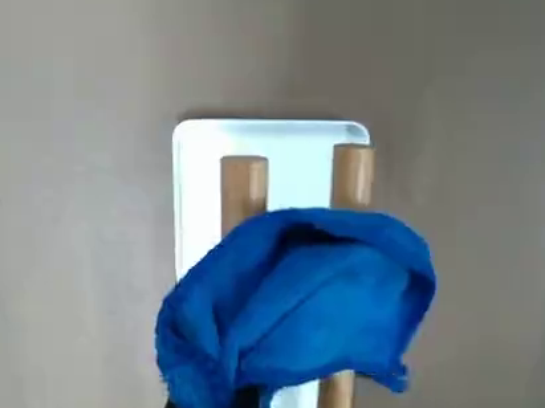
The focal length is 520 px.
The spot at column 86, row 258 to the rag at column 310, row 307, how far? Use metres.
It comes to 0.200 m.
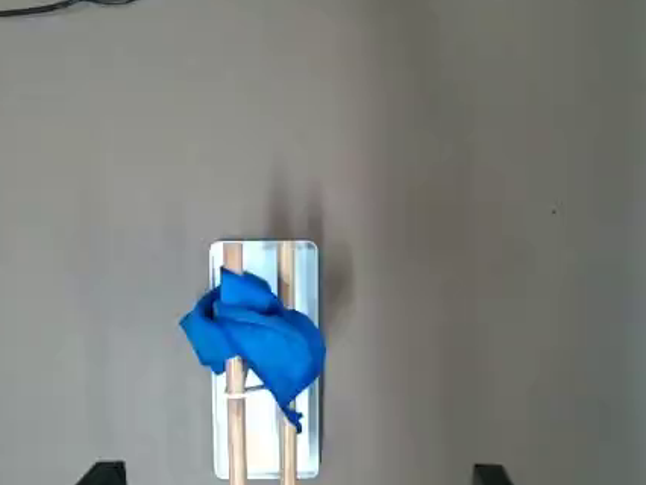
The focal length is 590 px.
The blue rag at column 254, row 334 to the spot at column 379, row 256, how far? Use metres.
It comes to 0.196 m.
